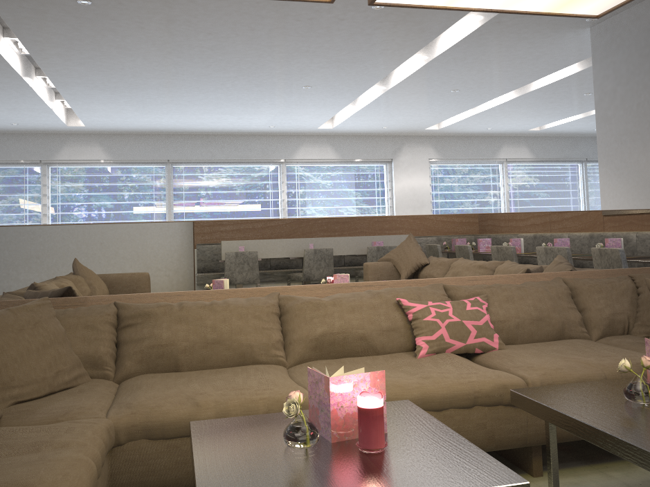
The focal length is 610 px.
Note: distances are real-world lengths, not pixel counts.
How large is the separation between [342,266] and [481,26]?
8.86ft

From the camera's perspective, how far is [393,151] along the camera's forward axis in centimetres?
990

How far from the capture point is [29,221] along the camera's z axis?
8744mm

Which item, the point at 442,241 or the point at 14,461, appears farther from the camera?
the point at 442,241

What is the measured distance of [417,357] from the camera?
8.45ft

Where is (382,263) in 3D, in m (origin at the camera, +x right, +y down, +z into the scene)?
(0.28, 0.10, 3.05)

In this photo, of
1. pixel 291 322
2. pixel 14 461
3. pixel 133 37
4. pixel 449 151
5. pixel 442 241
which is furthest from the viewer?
pixel 449 151

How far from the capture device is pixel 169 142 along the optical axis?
9.04 m

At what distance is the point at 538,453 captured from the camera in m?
2.36

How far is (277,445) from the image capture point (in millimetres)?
1545

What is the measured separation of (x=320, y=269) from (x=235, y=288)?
0.41 metres

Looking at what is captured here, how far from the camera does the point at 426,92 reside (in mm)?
6863

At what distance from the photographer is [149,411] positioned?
1992mm

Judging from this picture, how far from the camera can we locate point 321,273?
9.76ft

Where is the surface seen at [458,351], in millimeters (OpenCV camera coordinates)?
(566, 454, 2648)

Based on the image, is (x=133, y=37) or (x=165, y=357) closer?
(x=165, y=357)

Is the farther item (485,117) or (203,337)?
(485,117)

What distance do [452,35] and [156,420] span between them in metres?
4.24

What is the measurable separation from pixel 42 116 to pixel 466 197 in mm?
6647

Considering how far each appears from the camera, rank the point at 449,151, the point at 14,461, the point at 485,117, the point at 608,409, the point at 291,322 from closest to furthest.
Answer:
the point at 14,461 → the point at 608,409 → the point at 291,322 → the point at 485,117 → the point at 449,151

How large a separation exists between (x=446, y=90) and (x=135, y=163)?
476 centimetres

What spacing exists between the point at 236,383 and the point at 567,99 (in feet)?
21.9

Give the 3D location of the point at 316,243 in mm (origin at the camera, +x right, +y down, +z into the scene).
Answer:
(-44, -3, 2967)
